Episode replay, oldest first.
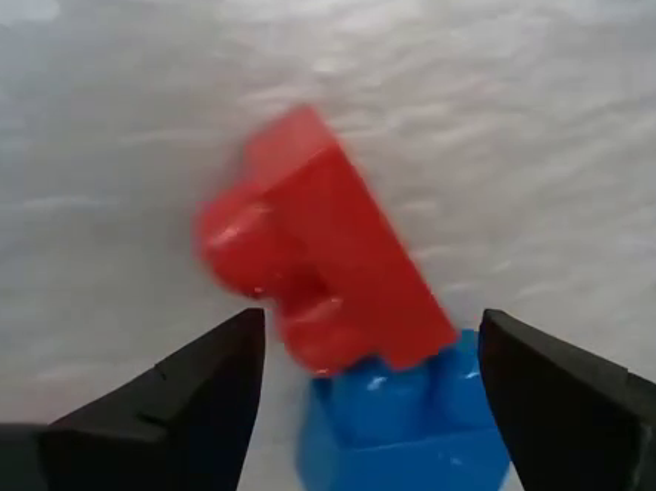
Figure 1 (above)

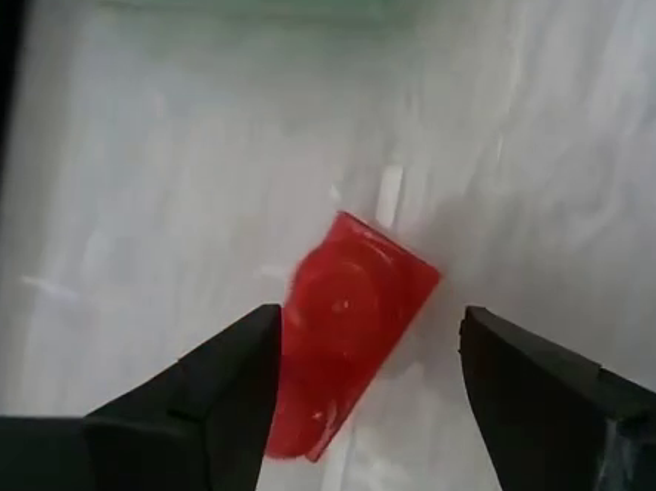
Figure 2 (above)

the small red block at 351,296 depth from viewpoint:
11.7 cm
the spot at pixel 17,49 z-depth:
17.7 cm
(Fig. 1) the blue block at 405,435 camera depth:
13.3 cm
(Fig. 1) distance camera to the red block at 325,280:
10.6 cm
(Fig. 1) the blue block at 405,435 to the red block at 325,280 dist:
5.7 cm
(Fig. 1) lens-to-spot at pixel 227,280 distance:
10.4 cm
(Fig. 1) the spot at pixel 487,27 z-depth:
12.2 cm
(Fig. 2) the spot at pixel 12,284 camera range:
17.8 cm
